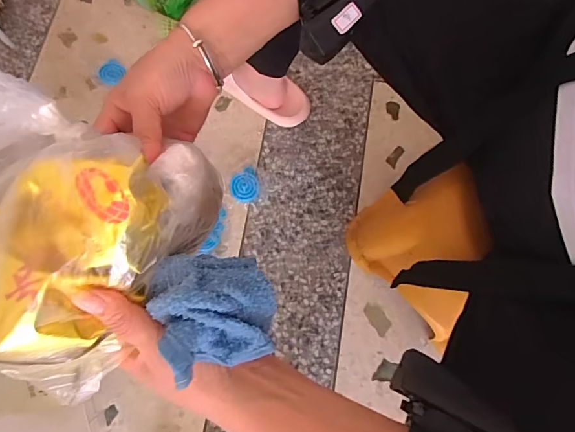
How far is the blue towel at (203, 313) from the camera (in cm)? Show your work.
Opposite edges: (183, 254), (183, 388)
Real span ≈ 8.1 cm
Span in the image = 388 - 254 = 134 px
Focal length ≈ 400 px
Depth = focal length · real span / span in the image = 400 · 8.1 / 134 = 24.2 cm
